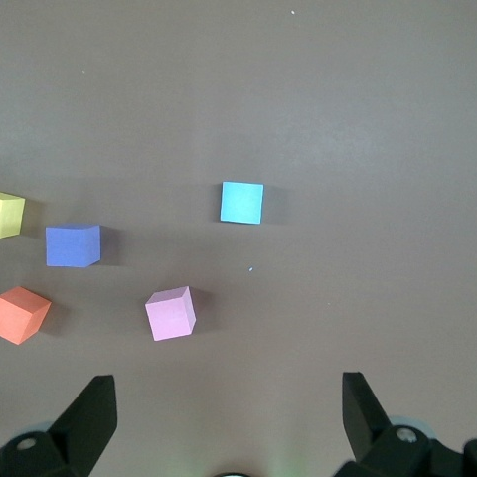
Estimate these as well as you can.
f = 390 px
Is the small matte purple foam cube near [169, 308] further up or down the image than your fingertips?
up
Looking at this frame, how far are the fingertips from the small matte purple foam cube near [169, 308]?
444 mm
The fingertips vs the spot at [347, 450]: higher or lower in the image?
higher
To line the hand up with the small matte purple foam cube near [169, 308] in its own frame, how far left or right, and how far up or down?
left 116 mm; down 94 mm
